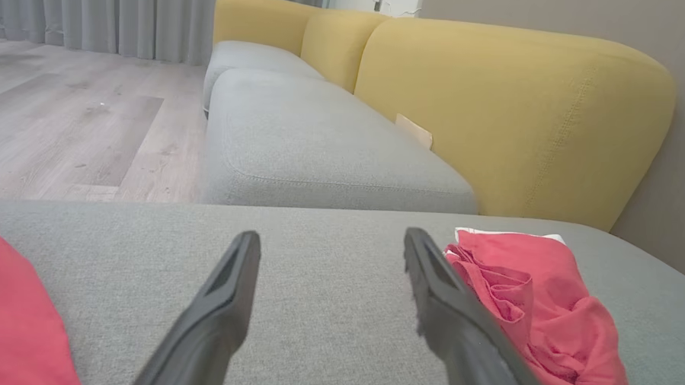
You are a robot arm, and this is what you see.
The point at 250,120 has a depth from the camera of 0.857 m.
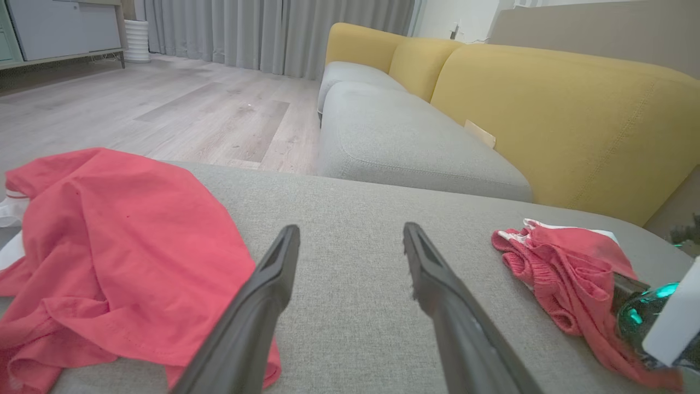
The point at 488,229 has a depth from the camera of 0.359 m.
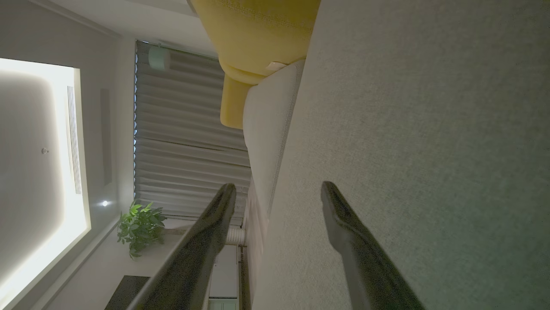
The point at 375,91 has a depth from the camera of 0.178 m.
